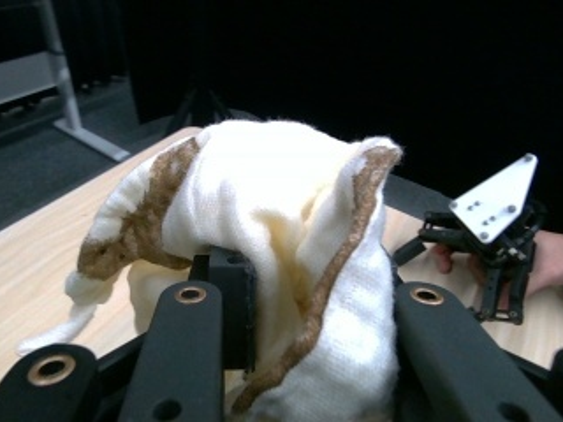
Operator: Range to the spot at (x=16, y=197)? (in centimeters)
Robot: 142.1 centimeters
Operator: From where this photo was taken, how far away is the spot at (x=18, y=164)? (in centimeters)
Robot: 156.9 centimeters
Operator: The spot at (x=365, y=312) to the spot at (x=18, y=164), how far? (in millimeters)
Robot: 1909 millimeters
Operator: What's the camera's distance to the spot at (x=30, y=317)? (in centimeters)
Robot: 35.5 centimeters
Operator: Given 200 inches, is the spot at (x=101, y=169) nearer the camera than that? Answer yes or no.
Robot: Yes
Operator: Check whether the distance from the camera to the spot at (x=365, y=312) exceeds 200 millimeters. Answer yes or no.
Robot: No
